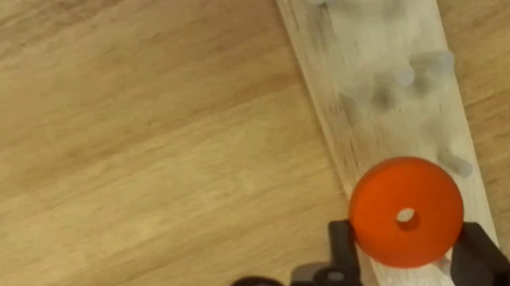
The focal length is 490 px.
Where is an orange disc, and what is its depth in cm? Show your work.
Position in the image: (406, 212)
Endpoints: (349, 212), (463, 212)
Apparent size = 463 − 349 = 114 px
True size ≈ 3.7 cm
Distance from the camera = focal length × true size / apparent size = 490 × 3.7 / 114 = 15.9 cm
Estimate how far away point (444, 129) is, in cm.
19.1
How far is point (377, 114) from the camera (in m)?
0.186
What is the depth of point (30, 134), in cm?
18.1
